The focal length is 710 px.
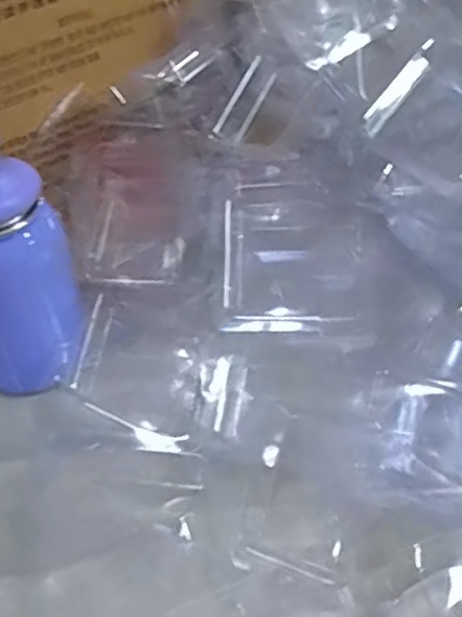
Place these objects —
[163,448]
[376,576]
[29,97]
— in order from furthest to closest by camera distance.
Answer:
[29,97] → [163,448] → [376,576]

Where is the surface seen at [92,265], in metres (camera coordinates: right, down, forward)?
(-0.092, -0.030, 0.469)

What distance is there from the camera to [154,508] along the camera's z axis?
416mm

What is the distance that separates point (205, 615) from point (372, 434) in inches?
5.32

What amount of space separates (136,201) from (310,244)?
0.14 m

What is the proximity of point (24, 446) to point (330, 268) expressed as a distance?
22.3 centimetres

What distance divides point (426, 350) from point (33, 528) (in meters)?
0.25

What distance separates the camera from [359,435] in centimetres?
43.3

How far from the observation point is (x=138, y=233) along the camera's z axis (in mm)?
494

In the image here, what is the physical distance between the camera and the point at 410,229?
0.45 meters

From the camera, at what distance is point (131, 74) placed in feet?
1.83

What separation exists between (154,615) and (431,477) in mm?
166

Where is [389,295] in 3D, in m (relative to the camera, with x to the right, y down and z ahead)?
(0.100, -0.010, 0.456)

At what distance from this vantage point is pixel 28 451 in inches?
17.82

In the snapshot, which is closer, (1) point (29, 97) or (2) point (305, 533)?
(2) point (305, 533)

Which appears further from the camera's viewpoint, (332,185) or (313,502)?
(332,185)

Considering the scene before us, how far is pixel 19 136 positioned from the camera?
54.9 centimetres

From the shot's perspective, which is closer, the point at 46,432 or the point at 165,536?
the point at 165,536

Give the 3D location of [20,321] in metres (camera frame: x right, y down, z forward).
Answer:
(-0.134, 0.007, 0.451)

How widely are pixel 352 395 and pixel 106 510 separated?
0.519 ft

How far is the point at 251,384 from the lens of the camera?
45.0 cm

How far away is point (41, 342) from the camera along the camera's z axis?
466 mm

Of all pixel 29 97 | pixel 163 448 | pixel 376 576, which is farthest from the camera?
pixel 29 97
